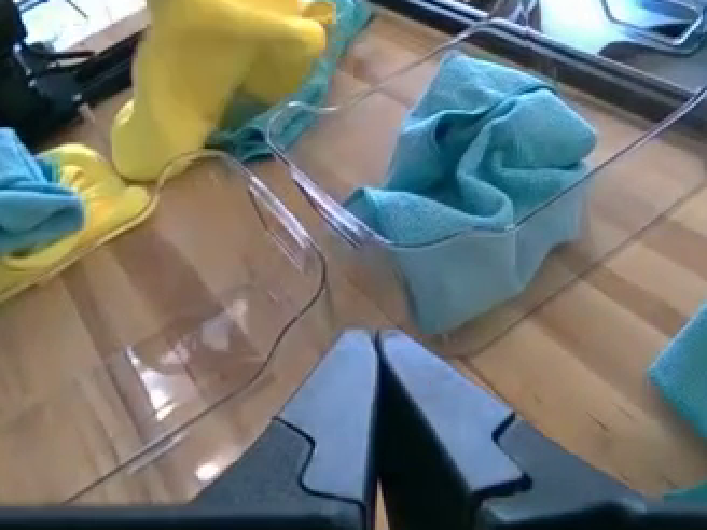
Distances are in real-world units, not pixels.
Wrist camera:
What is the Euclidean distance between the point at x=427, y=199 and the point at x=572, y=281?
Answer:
99 millimeters
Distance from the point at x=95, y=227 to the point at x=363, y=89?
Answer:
261 millimeters
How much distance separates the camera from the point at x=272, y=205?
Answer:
540 millimeters
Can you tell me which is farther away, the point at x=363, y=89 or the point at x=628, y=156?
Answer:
The point at x=363, y=89
